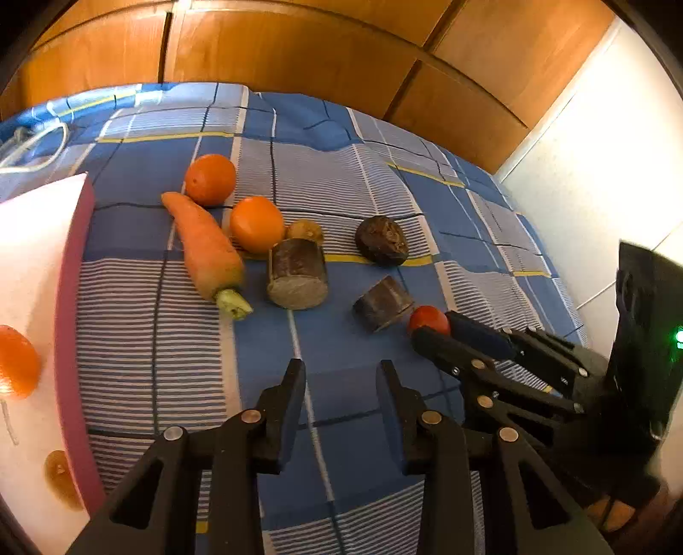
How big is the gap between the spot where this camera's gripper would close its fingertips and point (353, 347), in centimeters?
2.8

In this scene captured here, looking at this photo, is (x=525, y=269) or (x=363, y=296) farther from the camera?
(x=525, y=269)

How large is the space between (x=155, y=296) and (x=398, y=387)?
0.446ft

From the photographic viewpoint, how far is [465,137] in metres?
0.45

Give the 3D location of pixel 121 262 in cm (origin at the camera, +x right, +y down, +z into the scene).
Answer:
(-13.8, -2.2, 12.3)

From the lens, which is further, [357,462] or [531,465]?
[357,462]

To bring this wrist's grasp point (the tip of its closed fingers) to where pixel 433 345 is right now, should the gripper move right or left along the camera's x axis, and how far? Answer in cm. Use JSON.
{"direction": "right", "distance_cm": 5.5}

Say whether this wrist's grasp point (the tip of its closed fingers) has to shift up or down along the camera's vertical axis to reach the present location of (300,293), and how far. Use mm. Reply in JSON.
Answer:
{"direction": "up", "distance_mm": 37}

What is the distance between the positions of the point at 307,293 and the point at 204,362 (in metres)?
0.07

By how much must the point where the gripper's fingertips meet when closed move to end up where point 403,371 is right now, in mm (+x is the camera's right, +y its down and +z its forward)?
(41, 13, 29)

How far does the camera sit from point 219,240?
133mm

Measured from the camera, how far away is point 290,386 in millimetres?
93

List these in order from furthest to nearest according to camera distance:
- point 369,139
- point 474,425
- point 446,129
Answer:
point 446,129 → point 369,139 → point 474,425

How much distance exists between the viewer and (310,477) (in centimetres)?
10.7

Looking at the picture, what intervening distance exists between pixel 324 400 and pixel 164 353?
8.9cm

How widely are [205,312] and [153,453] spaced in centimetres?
9.3

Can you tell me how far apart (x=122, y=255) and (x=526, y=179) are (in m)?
0.78

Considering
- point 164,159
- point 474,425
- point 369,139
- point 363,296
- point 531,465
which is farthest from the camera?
point 369,139

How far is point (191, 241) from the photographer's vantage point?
0.13m

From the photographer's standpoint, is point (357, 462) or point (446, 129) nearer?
point (357, 462)

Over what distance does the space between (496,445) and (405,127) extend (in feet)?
1.71

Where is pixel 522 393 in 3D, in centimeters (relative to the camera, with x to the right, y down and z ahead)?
(8.4, 4.4, 9.2)

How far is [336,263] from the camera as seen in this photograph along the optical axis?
0.19m

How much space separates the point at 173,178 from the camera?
0.17 metres

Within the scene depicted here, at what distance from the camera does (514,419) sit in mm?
85

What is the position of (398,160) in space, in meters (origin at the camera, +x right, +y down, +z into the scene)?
(0.081, -0.186, 0.315)

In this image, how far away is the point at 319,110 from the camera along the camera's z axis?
29.4 centimetres
